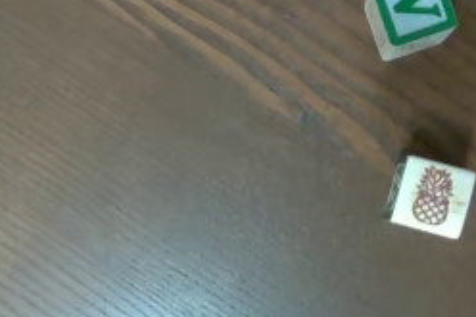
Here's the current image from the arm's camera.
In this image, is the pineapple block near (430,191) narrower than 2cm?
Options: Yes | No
No

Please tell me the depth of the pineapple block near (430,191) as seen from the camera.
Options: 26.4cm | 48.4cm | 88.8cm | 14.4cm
26.4cm

